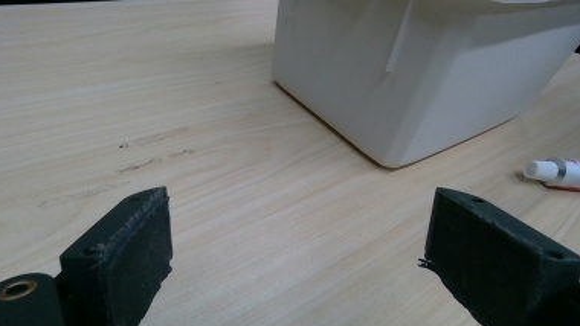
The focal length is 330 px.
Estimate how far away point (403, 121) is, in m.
0.221
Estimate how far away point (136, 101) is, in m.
0.274
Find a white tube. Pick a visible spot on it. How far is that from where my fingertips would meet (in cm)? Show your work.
Where the fingertips would meet: pixel (298, 204), depth ≈ 11.4 cm
White tube: pixel (565, 174), depth ≈ 24.1 cm
Forward = object depth - fingertip depth = 24.1 - 11.4 = 12.7 cm
Right of the fingertips ≈ 20.6 cm
Down from the fingertips ≈ -1.4 cm
Total distance = √(forward² + right² + down²) = √(12.7² + 20.6² + (-1.4)²) = 24.2 cm
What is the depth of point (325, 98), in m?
0.268
